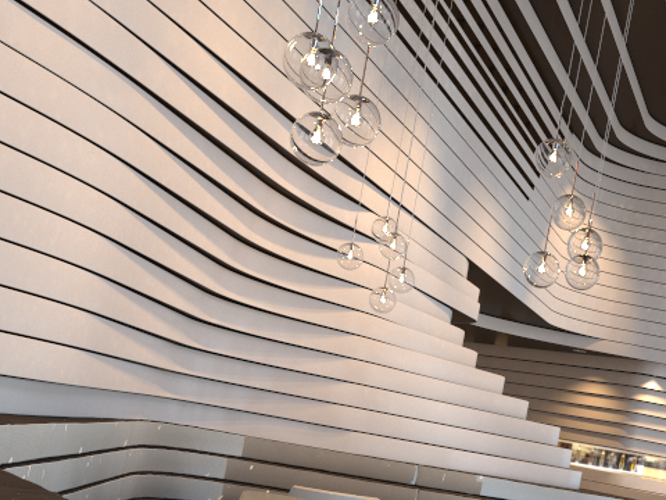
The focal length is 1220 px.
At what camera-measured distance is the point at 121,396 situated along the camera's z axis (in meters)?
7.55

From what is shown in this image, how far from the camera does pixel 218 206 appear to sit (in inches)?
291

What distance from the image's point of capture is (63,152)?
18.1 feet

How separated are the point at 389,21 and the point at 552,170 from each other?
1.69 metres

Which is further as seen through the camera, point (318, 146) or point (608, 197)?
point (608, 197)

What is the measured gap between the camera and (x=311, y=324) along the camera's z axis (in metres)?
9.29

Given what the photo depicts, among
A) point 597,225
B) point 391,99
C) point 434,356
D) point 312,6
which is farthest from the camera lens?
point 597,225

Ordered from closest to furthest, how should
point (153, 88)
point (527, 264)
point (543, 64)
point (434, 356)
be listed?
point (527, 264) → point (153, 88) → point (434, 356) → point (543, 64)

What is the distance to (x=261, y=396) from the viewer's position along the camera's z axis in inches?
356

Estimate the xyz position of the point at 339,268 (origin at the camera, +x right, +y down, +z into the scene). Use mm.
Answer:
(48, 140, 9108)

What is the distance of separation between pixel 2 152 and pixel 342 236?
13.7 feet

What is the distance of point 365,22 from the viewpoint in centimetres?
401

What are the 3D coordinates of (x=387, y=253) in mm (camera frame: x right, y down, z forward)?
(336, 23, 7622)

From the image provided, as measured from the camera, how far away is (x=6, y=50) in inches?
200

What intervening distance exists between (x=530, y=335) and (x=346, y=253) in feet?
31.1

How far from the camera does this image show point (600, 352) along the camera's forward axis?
55.1 ft

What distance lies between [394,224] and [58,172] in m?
2.77

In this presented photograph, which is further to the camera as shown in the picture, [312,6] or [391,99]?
[391,99]

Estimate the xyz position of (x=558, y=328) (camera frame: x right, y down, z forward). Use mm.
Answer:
(3052, 1029, 16549)

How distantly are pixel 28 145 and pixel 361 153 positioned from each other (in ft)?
12.6

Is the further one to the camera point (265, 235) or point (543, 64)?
point (543, 64)

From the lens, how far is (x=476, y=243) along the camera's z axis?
12.1 meters

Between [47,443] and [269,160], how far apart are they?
2755 millimetres
